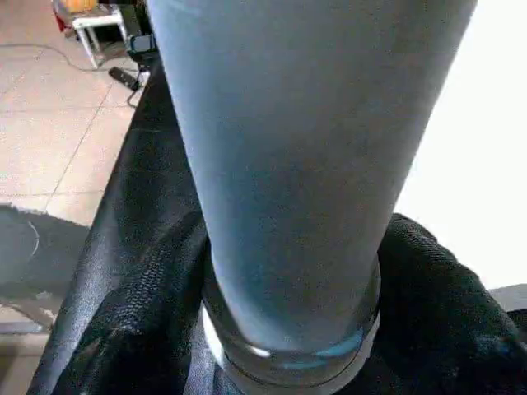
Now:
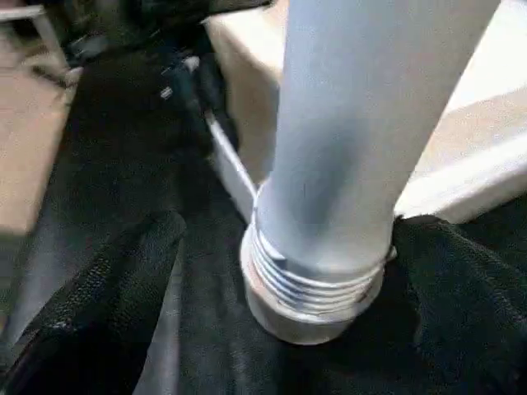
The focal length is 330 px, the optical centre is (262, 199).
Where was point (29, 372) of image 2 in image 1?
on the gripper
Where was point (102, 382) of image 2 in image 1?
on the gripper
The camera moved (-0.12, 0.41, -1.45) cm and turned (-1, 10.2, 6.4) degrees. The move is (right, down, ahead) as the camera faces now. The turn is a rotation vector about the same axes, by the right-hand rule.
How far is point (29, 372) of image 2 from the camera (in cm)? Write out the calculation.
In image 1: it moves with the camera, so can't triangulate
Estimated depth ≈ 5.0 cm
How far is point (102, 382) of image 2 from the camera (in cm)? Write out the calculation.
In image 1: it moves with the camera, so can't triangulate
Estimated depth ≈ 5.8 cm
